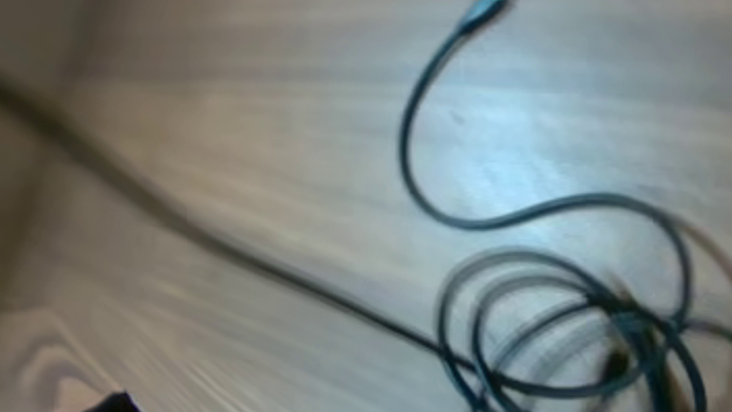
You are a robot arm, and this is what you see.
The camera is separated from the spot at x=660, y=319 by 34.1 cm.
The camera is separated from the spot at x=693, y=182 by 34.1 cm.
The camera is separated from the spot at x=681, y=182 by 34.5 cm.
